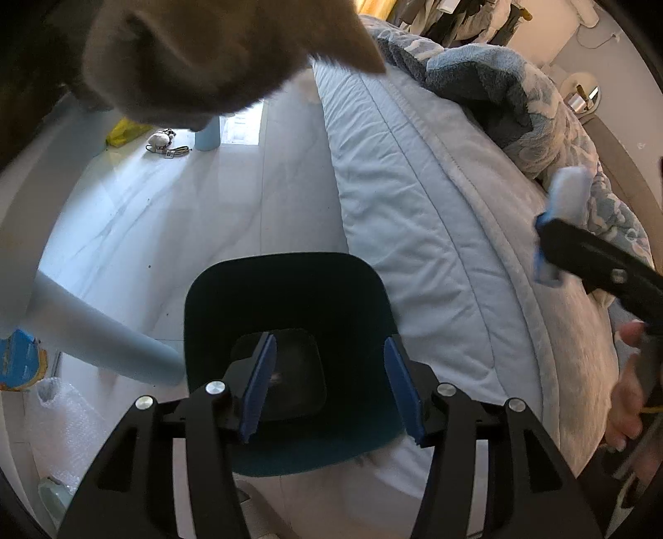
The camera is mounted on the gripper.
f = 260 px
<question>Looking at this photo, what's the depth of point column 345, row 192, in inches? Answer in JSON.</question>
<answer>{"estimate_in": 17.1}</answer>
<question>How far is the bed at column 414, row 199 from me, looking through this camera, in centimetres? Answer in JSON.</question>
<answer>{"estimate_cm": 26.9}</answer>
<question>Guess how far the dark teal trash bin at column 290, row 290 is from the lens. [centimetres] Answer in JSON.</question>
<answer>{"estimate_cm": 35.0}</answer>
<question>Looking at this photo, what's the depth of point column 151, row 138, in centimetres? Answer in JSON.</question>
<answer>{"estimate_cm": 58.4}</answer>
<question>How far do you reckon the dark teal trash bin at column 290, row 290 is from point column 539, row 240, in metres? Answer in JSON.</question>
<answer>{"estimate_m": 0.309}</answer>
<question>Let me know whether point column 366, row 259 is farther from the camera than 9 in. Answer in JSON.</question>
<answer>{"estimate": true}</answer>
